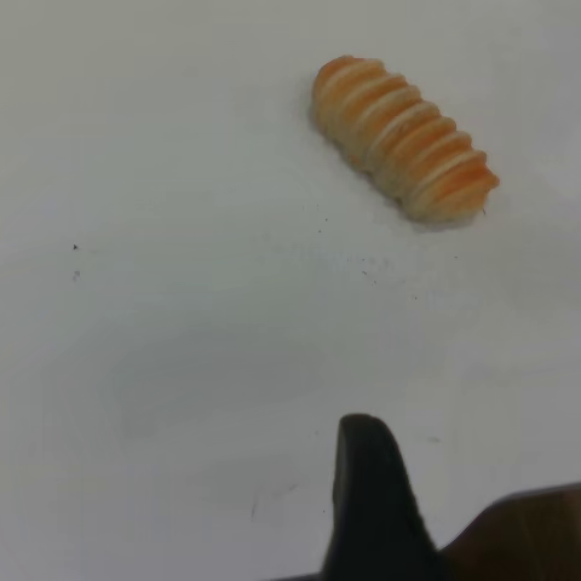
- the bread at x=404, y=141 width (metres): 0.060
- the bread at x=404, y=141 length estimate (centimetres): 14.6
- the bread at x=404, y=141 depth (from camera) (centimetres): 47.3
